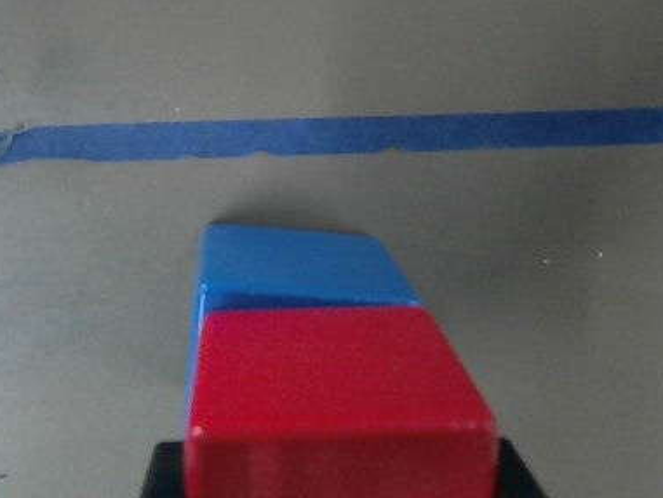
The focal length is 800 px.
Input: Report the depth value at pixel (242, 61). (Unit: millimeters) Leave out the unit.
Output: 203
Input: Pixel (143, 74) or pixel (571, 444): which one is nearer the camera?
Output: pixel (143, 74)
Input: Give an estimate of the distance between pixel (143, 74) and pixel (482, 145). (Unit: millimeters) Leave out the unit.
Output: 92
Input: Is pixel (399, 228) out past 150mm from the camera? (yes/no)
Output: Yes
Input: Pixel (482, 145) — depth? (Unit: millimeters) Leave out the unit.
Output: 218
